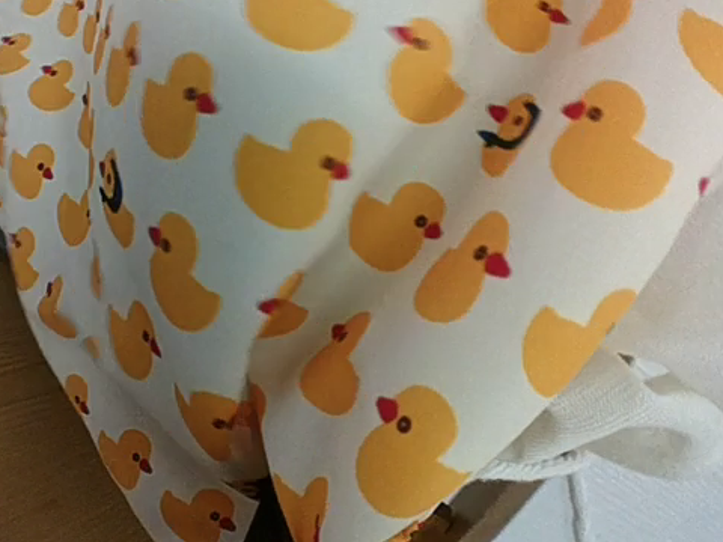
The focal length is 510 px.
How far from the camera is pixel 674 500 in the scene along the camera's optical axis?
0.731 feet

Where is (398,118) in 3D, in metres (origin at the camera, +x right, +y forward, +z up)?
(0.006, 0.080, 0.024)

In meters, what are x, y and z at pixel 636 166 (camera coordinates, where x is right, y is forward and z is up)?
(0.038, 0.063, 0.013)

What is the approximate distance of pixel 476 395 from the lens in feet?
0.21

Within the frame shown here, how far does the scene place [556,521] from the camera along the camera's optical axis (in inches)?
9.42

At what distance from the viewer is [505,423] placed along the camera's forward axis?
6.5 centimetres

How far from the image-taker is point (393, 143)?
80 millimetres

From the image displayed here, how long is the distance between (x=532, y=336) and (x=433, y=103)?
40mm

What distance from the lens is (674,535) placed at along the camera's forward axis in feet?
0.73

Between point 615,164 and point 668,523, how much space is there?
25.8cm

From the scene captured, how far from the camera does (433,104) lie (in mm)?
80

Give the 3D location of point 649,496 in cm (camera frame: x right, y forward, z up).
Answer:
(15.4, 22.6, -12.0)

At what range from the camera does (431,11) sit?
7.8 cm

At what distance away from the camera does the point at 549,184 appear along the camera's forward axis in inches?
2.64

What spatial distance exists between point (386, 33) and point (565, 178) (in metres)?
0.04

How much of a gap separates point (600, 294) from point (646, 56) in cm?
3.6
